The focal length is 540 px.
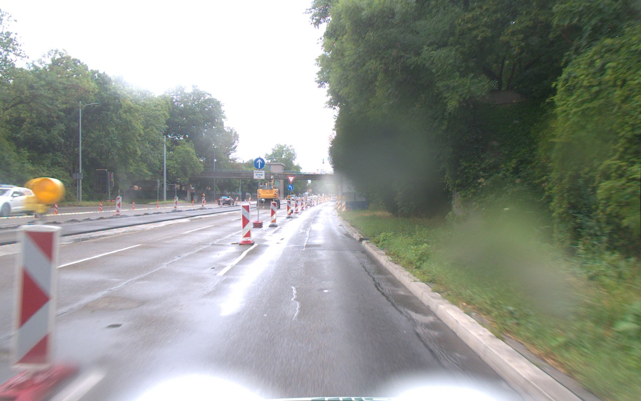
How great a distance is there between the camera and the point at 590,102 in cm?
1040

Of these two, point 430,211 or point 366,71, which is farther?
point 430,211

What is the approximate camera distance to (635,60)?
9.49m

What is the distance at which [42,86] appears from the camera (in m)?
42.8

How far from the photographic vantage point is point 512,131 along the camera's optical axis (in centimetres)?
1598

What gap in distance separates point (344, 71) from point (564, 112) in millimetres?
7487

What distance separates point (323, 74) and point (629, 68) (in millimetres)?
12385

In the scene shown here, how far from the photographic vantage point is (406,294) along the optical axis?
8.62 meters

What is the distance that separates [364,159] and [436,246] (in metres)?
16.1

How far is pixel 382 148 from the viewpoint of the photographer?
87.6ft

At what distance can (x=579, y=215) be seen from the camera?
35.3 ft

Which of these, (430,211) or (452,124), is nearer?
(452,124)

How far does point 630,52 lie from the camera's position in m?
9.61

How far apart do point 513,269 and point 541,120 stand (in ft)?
27.1

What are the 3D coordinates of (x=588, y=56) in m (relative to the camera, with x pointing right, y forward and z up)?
(5.19, 10.66, 2.66)

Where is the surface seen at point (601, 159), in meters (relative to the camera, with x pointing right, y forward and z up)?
(5.06, 9.89, 0.65)

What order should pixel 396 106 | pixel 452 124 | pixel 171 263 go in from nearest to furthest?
pixel 171 263 → pixel 452 124 → pixel 396 106

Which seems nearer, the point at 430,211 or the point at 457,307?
the point at 457,307

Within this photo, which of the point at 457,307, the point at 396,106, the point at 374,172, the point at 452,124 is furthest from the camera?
the point at 374,172

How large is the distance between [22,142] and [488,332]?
57823 mm

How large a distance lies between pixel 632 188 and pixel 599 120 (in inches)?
109

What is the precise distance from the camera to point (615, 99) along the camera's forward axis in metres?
9.81

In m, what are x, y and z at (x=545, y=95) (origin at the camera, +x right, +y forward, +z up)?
(6.06, 14.84, 2.68)
